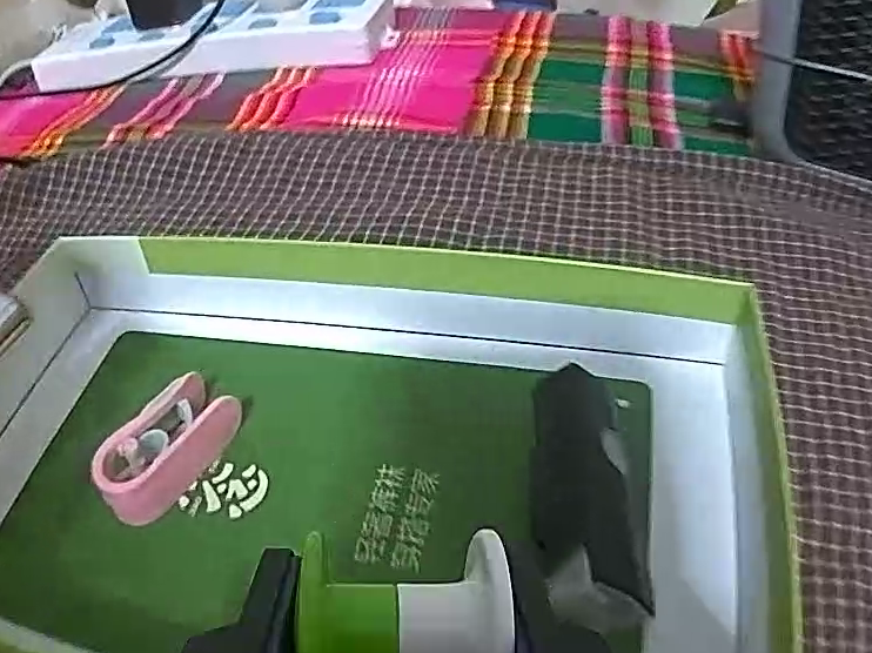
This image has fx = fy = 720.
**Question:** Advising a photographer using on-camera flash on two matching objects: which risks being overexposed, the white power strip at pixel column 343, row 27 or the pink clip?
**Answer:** The pink clip

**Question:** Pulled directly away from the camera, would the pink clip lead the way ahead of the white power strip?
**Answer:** No

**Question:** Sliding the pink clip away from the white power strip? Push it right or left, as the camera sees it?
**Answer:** Left

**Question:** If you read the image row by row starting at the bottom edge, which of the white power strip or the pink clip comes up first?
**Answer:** The pink clip

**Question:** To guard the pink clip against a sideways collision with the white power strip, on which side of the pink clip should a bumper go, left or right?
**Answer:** Right

